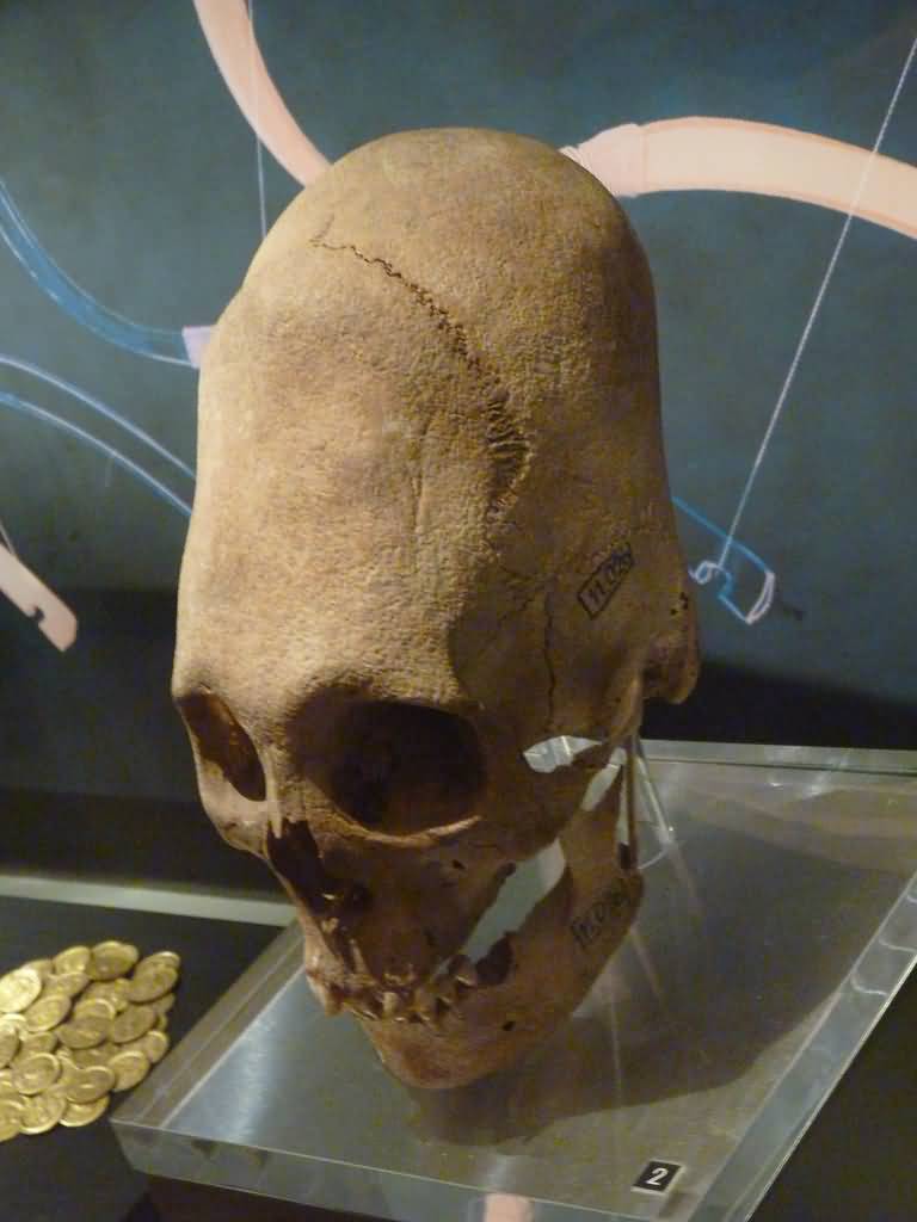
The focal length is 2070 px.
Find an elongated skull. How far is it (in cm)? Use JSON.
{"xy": [430, 576], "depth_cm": 50.3}
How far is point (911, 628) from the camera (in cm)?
70.9
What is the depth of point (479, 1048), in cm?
56.8
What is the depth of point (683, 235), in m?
0.688
